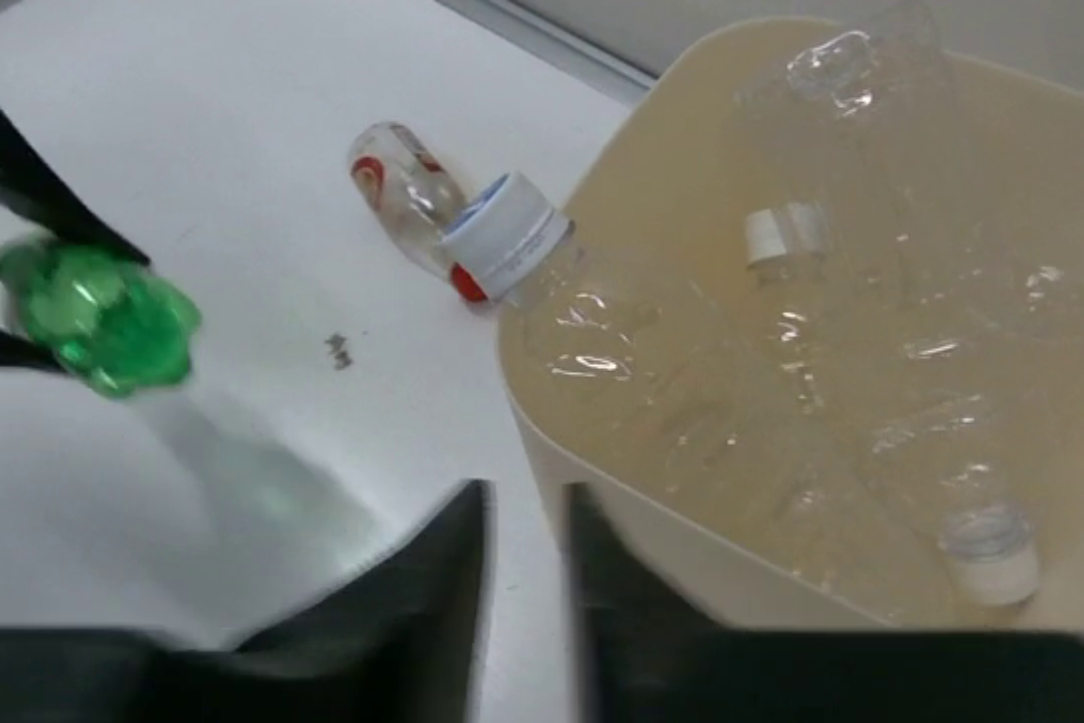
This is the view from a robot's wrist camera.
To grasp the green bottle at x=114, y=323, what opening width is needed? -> ~0.06 metres.
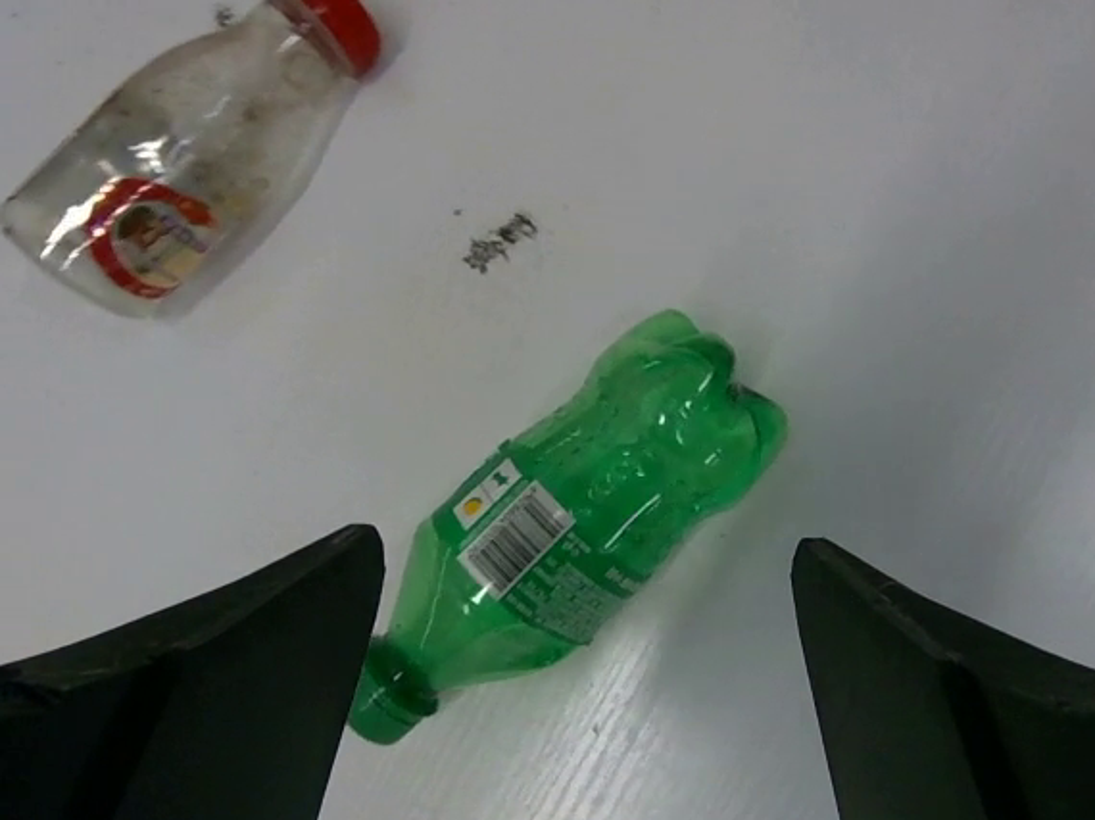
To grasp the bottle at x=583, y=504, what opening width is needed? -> ~0.06 metres.
